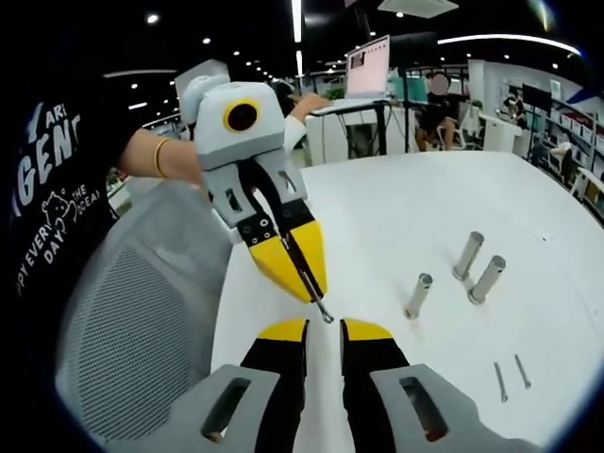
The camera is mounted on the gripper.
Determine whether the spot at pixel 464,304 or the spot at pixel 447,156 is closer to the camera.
the spot at pixel 464,304
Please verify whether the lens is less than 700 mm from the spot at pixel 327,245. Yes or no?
yes
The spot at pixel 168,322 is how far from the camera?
190 mm
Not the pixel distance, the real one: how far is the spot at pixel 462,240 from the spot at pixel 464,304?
117 mm
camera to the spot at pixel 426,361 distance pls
138 mm
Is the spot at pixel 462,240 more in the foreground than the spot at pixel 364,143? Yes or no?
yes
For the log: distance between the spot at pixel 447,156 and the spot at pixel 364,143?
1912 mm
